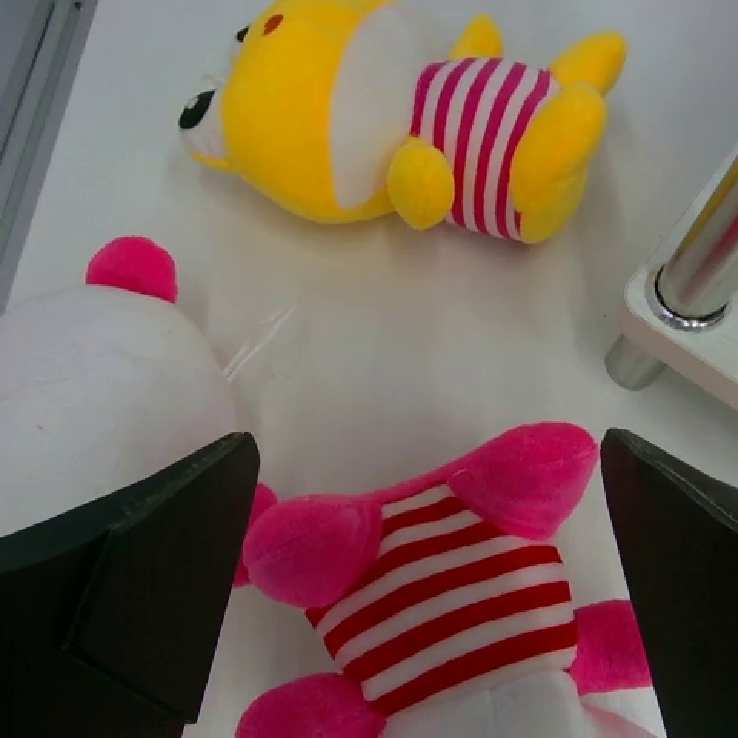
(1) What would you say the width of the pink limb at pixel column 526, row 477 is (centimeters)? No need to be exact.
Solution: 3cm.
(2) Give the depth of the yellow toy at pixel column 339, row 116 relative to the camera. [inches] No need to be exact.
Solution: 10in.
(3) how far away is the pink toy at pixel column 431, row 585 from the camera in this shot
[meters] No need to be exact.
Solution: 0.18m.
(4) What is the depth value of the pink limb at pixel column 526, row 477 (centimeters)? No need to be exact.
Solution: 18cm.
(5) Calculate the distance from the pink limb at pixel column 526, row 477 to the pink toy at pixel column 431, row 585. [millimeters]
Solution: 43mm.
